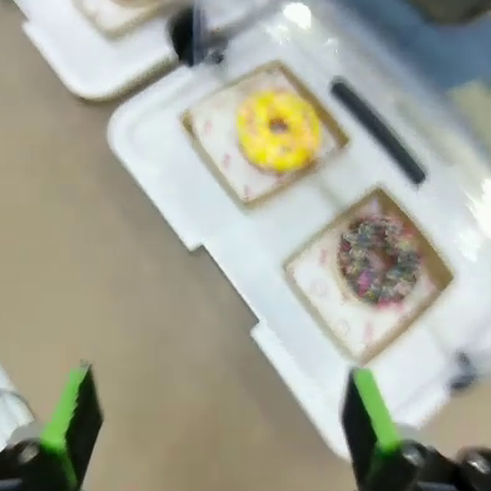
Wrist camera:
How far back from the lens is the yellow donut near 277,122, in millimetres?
Maybe 466 mm.
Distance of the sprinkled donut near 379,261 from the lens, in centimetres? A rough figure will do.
About 42 cm from the camera.
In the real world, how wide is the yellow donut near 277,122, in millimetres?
It's about 90 mm across.
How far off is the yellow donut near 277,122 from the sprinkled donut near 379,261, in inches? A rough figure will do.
Straight line: 7 in.
